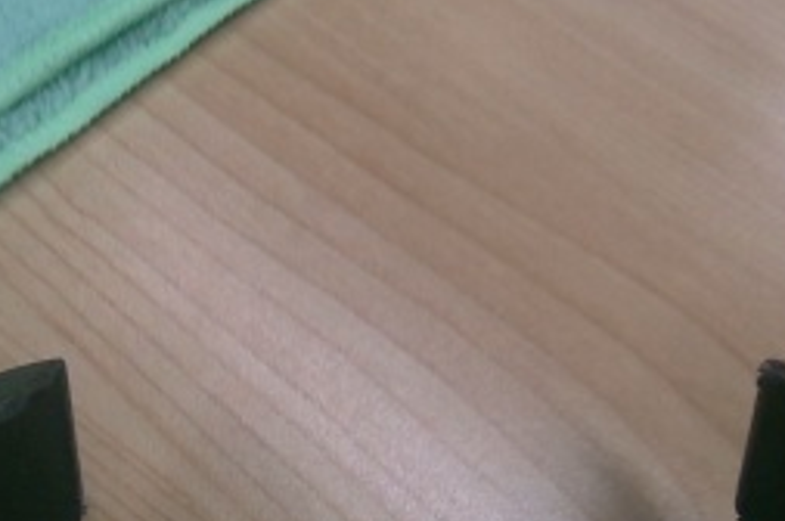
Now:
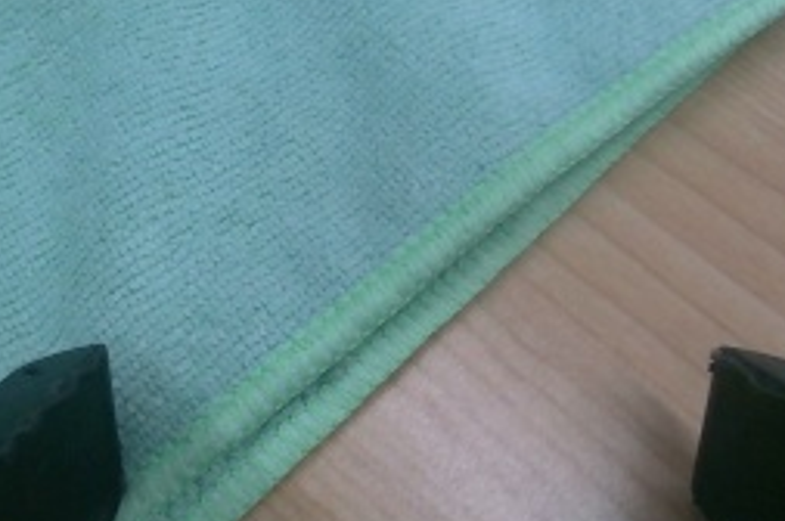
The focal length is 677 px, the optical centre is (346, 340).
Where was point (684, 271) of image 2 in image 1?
[218, 142]
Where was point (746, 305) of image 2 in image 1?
[263, 164]
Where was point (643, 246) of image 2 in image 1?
[189, 125]
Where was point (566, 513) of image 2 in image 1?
[82, 325]
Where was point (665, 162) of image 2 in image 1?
[222, 62]
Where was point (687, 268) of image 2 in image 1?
[221, 140]
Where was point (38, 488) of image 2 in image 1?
on the gripper
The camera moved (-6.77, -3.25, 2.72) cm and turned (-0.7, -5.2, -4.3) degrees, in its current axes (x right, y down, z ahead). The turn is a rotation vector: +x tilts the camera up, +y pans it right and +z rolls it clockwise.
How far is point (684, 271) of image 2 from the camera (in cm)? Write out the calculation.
Match in image 1: (218, 142)
Lens distortion: small
With the camera's turn undone = (218, 142) rotated by (0.7, 5.2, 4.3) degrees = (296, 129)
Disparity in x = 296 − 684 = -388 px
Pixels from centre = 296 − 346 = -50 px
Depth = (focal length × move right − pixels from centre × move ahead) / disparity = (677 × (-6.77) − (-50) × 2.72) / (-388) = (-4583.29 − (-136)) / (-388) = -4447.29 / (-388) = 11.5 cm
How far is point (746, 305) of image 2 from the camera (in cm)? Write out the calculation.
Match in image 1: (263, 164)
Lens distortion: small
With the camera's turn undone = (263, 164) rotated by (0.7, 5.2, 4.3) degrees = (338, 153)
Disparity in x = 338 − 746 = -408 px
Pixels from centre = 338 − 346 = -8 px
Depth = (focal length × move right − pixels from centre × move ahead) / disparity = (677 × (-6.77) − (-8) × 2.72) / (-408) = (-4583.29 − (-21.76)) / (-408) = -4561.53 / (-408) = 11.2 cm
